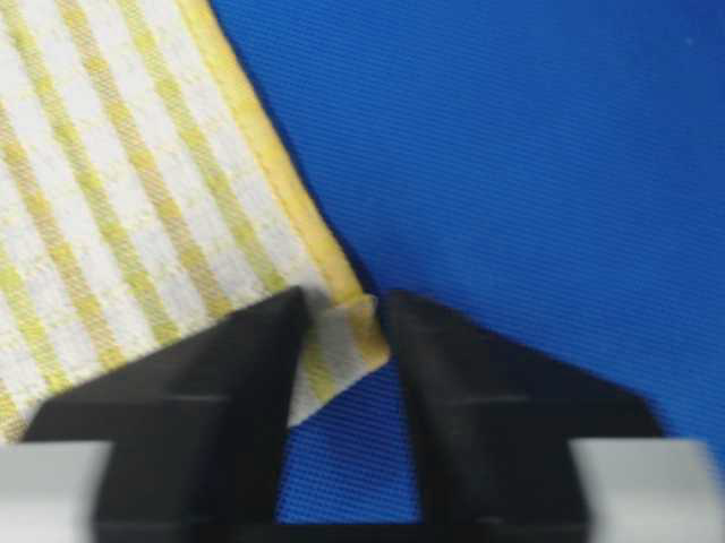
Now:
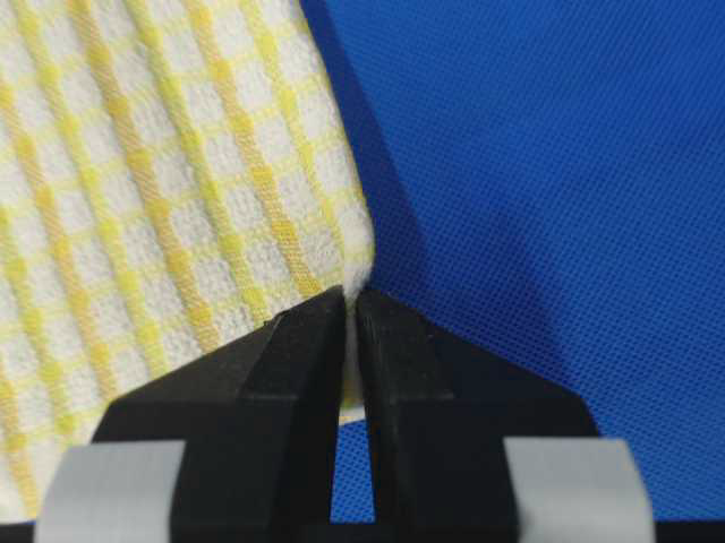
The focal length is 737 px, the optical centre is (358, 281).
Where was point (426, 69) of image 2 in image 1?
out of view
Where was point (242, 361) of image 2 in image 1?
on the gripper
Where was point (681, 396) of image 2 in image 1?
out of view
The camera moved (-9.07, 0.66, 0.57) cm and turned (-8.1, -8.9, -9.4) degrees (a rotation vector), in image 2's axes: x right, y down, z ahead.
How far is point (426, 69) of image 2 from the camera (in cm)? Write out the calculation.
Match in image 1: out of view, so can't triangulate
Depth ≈ 17.4 cm
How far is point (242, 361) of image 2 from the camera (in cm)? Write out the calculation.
Match in image 1: it moves with the camera, so can't triangulate
Depth ≈ 10.3 cm
